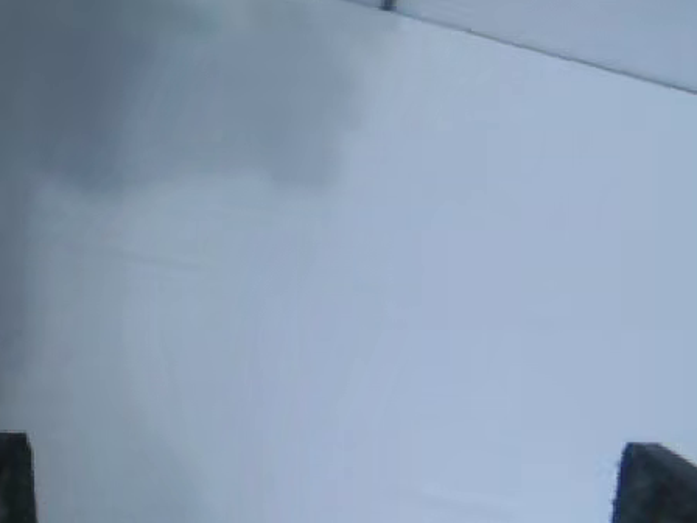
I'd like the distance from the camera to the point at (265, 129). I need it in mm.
302 millimetres

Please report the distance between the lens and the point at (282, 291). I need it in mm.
295 millimetres

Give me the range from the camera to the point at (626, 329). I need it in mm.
298 millimetres

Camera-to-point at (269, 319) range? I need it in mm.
294 millimetres

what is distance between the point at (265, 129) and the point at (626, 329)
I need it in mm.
153 millimetres

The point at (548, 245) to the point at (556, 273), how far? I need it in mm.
11 millimetres

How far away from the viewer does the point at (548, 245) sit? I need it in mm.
300 millimetres

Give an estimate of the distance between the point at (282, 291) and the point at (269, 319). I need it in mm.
11 millimetres

